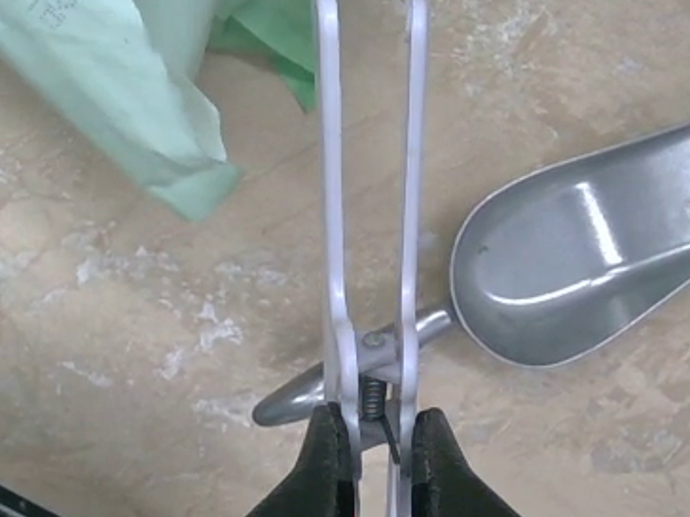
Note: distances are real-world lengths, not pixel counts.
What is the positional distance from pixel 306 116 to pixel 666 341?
0.661 ft

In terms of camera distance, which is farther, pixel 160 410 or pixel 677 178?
pixel 160 410

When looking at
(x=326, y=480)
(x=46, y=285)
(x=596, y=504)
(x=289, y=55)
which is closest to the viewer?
(x=326, y=480)

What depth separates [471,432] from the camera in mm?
355

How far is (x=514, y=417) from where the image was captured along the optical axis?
0.35 metres

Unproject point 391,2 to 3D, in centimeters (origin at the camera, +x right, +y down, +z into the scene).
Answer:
(2.0, -10.7, 32.6)

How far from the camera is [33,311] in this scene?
0.34 metres

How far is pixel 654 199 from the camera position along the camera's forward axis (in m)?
0.32

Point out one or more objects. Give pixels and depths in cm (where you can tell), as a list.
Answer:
- shiny metal scoop (607, 247): 33.6 cm
- white spring clip (326, 161)

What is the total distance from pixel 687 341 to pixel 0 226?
32.2cm

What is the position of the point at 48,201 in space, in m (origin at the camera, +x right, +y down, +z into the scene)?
(-0.128, -0.024, 0.334)

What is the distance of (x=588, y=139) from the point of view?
337 millimetres

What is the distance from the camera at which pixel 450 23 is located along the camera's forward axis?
1.076 feet

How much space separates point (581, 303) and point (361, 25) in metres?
0.16

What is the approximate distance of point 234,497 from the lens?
357mm

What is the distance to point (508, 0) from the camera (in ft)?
1.07

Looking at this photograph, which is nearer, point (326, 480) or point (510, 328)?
point (326, 480)

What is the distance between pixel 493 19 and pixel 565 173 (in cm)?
7.3
